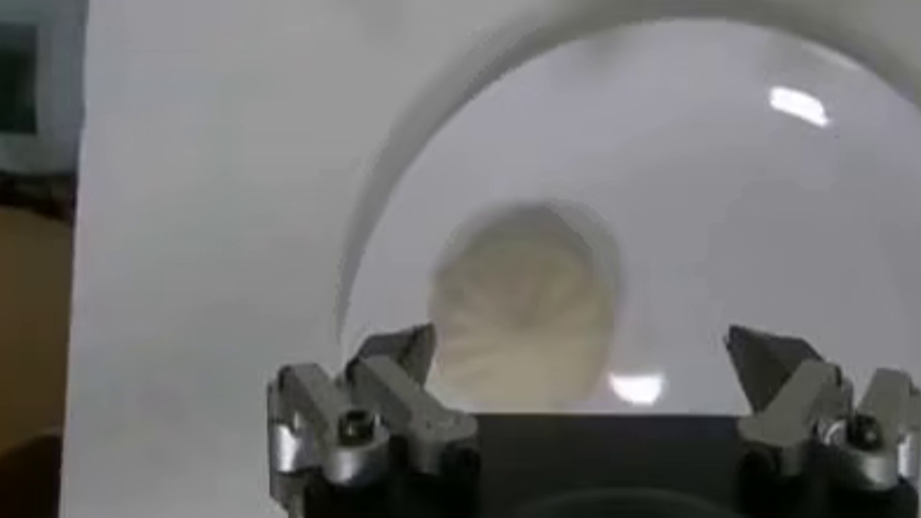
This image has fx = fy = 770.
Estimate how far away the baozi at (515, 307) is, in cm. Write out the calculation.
Physical size ≈ 8.7 cm
Edge pixels: (427, 307), (617, 307)
Size in pixels = 617 − 427 = 190 px
Depth = focal length × physical size ÷ size in pixels = 770 × 8.7 ÷ 190 = 35.3 cm
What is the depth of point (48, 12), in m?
0.83
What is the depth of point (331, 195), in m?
0.35
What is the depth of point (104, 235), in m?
0.35
